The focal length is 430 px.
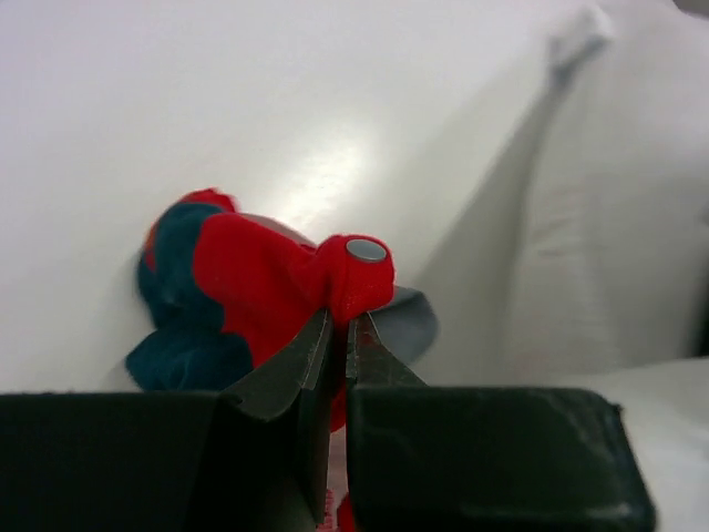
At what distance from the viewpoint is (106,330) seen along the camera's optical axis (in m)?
0.31

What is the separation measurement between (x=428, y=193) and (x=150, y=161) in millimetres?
245

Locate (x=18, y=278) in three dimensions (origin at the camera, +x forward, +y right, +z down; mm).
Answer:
(296, -231, 8)

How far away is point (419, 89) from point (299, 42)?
123 millimetres

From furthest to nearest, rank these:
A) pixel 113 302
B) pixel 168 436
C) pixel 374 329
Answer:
pixel 113 302 > pixel 374 329 > pixel 168 436

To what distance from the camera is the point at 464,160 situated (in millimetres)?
437

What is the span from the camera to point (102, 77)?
328 millimetres

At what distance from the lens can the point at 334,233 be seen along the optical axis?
0.38 metres

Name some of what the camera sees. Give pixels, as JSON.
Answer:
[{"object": "pillowcase", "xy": [604, 222]}]

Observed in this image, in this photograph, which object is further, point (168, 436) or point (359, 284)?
point (359, 284)

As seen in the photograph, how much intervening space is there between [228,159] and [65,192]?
0.392ft

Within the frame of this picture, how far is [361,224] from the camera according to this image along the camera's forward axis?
0.39 meters

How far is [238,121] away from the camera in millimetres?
362

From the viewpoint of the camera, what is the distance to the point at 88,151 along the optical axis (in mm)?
319

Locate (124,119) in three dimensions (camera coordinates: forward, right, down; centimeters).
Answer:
(33.1, -17.7, -11.4)

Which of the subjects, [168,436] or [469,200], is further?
[469,200]

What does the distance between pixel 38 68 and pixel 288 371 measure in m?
0.35

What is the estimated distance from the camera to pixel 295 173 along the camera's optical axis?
374 mm
